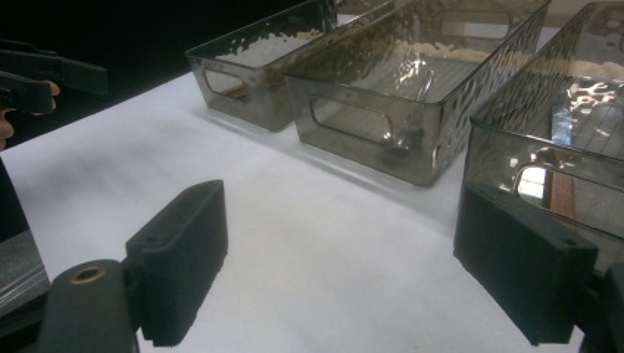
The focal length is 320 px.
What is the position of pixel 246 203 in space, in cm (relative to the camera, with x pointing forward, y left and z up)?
(28.0, 5.7, -2.4)

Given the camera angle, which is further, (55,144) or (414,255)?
(55,144)

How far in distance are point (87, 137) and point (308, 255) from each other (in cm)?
37.9

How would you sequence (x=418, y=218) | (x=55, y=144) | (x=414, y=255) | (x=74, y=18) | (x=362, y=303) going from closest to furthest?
(x=362, y=303)
(x=414, y=255)
(x=418, y=218)
(x=55, y=144)
(x=74, y=18)

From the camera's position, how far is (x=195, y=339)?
19.3 cm

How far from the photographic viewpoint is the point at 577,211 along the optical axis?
174 millimetres

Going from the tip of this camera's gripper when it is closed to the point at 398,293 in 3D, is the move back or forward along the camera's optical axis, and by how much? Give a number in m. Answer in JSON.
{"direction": "forward", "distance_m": 0.083}

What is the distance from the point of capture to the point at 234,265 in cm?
23.1

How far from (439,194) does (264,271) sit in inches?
5.75

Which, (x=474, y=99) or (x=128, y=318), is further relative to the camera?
(x=474, y=99)

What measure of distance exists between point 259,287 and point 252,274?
0.042 ft

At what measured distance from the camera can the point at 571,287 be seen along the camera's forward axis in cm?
6.3

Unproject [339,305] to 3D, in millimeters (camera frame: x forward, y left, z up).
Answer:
(195, -17, -79)

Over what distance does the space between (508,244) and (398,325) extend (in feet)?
0.412

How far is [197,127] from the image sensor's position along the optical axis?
0.405 m

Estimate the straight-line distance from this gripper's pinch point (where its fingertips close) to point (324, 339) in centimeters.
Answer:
11.0

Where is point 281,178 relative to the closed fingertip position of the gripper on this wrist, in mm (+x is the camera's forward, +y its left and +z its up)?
(186, 36, 4)

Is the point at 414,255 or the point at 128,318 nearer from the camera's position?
the point at 128,318

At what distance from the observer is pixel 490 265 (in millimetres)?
80

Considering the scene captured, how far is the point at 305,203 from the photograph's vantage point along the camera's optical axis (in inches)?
10.56

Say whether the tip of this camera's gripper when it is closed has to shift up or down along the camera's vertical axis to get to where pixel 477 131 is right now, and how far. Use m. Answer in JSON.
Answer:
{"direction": "up", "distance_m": 0.033}

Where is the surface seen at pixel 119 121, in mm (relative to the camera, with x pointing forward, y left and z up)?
(454, 273, 79)

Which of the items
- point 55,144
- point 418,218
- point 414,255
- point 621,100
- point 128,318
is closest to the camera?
point 128,318

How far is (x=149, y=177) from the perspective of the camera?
1.103 feet

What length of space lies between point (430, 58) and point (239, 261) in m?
0.386

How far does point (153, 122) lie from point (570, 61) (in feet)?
1.628

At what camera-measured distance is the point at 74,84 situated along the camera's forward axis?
0.307 metres
